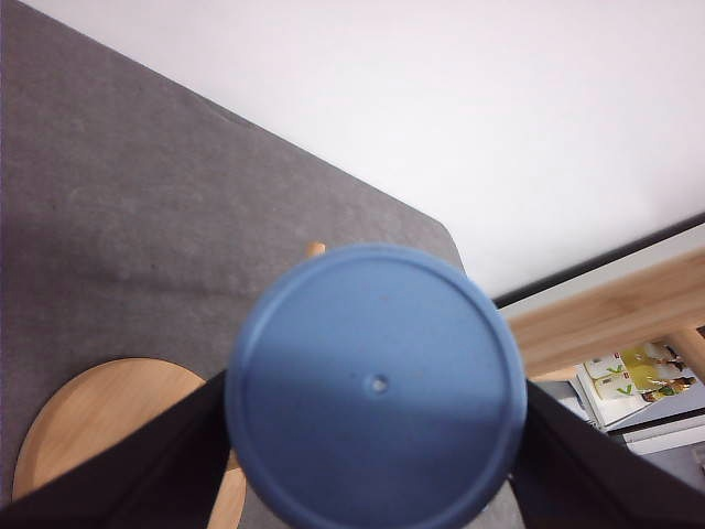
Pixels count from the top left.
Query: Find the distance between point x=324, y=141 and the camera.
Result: 64.9 cm
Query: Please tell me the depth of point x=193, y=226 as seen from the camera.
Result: 44.4 cm
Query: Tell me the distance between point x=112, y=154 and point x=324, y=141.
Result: 29.4 cm
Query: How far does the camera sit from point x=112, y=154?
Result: 40.6 cm
